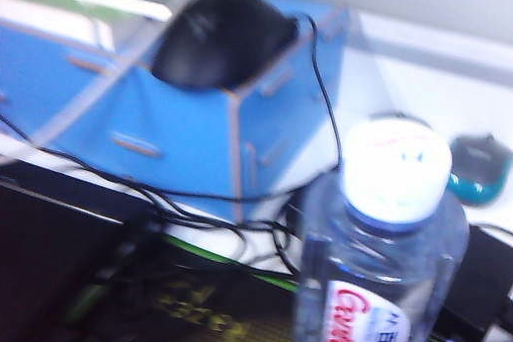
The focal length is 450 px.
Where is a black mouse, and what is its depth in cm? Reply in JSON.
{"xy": [225, 37], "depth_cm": 29.4}
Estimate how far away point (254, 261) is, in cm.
32.4
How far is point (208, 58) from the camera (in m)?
0.28
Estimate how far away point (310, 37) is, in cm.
36.7
